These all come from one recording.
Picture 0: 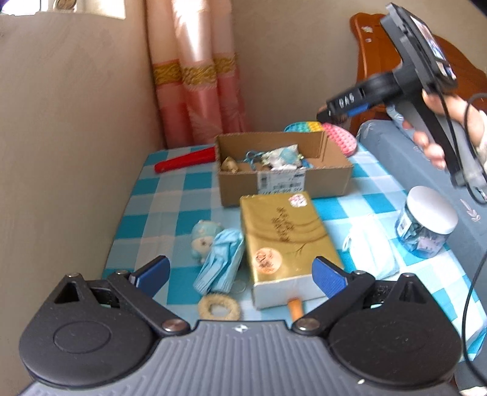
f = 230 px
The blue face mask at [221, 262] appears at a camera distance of 25.1 cm.
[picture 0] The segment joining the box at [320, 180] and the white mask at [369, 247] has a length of 14.0 cm.
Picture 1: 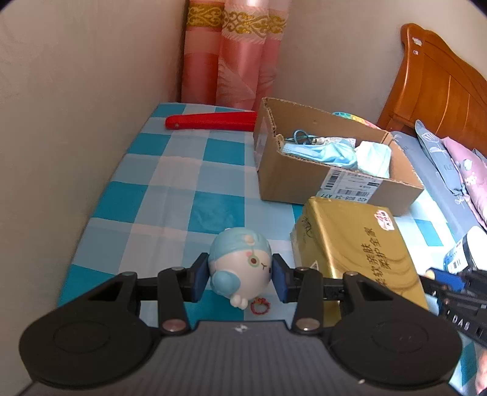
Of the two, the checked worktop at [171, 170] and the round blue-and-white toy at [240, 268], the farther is the checked worktop.
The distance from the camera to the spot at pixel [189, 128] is 34.2 cm.
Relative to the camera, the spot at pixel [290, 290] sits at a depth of 10.0 cm.
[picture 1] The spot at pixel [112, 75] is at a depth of 19.5 cm.
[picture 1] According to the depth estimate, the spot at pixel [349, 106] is 104.3 cm from the camera.
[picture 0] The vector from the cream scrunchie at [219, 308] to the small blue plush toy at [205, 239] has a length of 8.6 cm.
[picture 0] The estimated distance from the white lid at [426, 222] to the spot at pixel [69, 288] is 37.5 cm.
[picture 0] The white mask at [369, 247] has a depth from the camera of 26.1 cm.
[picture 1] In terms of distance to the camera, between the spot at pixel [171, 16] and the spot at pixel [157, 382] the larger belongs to the spot at pixel [171, 16].
